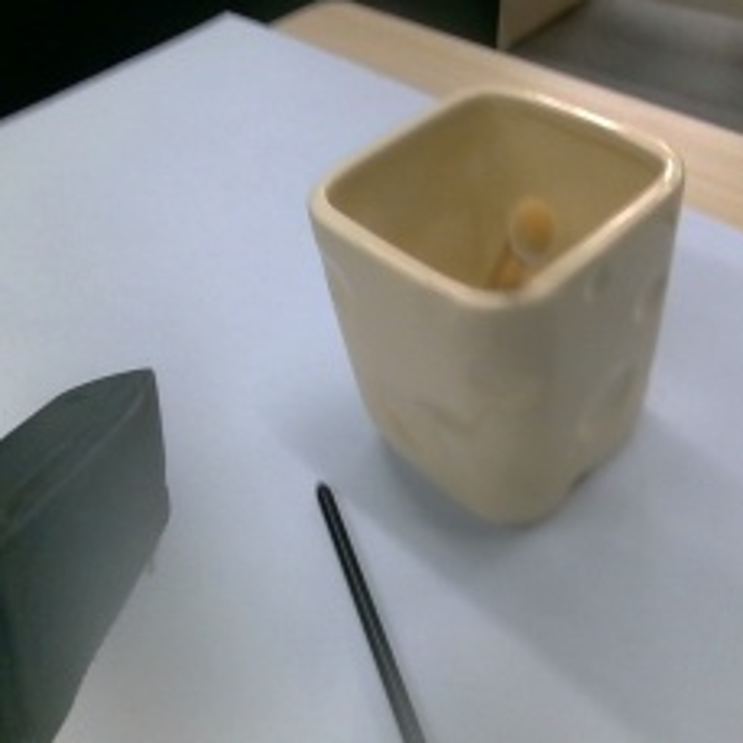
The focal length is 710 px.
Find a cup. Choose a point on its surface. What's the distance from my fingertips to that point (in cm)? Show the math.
Where the fingertips would meet: pixel (469, 392), depth ≈ 11.2 cm
Cup: pixel (504, 303), depth ≈ 15.9 cm
Ahead = object depth - fingertip depth = 15.9 - 11.2 = 4.7 cm
Right of the fingertips ≈ 1.2 cm
Down from the fingertips ≈ -1.7 cm
Distance = √(ahead² + right² + down²) = √(4.7² + 1.2² + (-1.7)²) = 5.1 cm
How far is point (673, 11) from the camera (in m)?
1.891
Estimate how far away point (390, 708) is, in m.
0.207
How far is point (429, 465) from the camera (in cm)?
24.1
